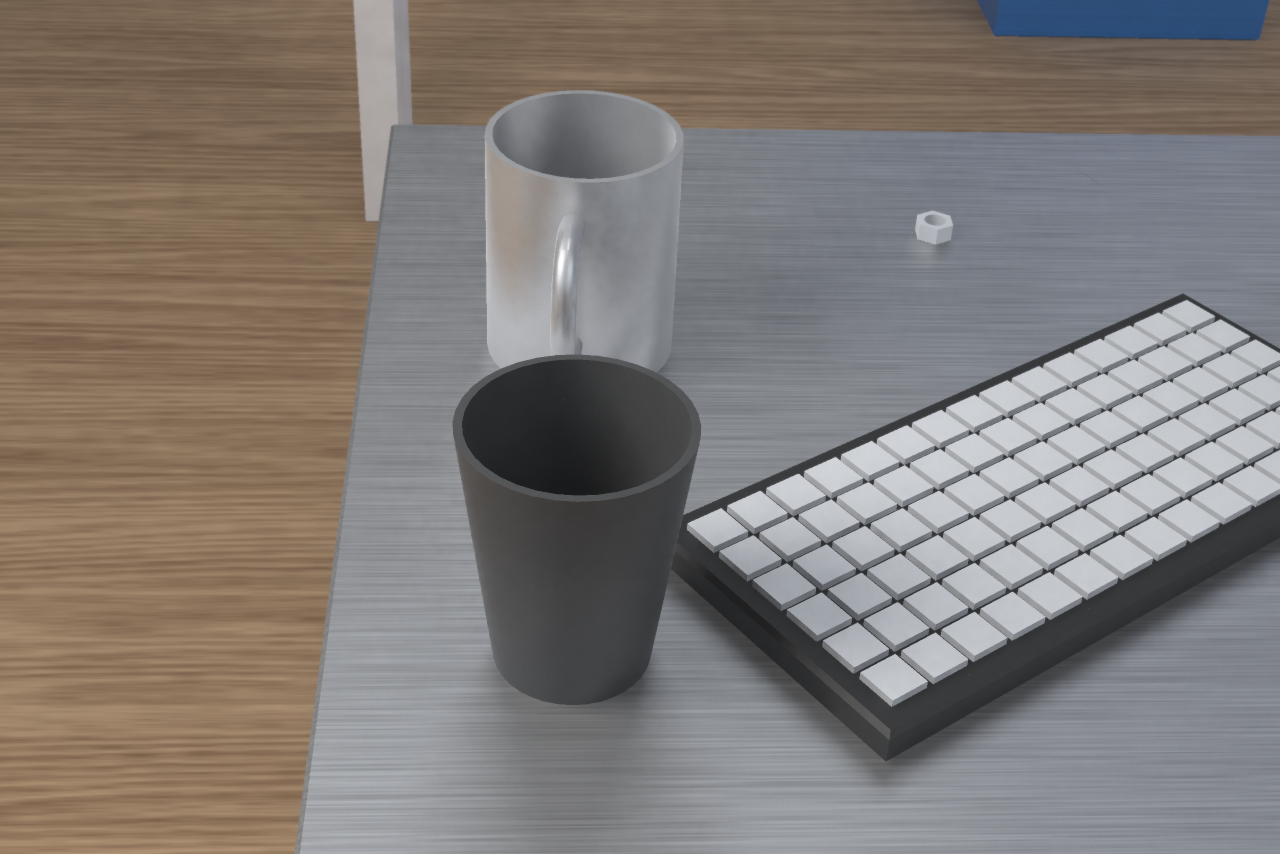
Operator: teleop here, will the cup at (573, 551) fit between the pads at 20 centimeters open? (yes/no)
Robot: yes
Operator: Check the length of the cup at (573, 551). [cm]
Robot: 11.6
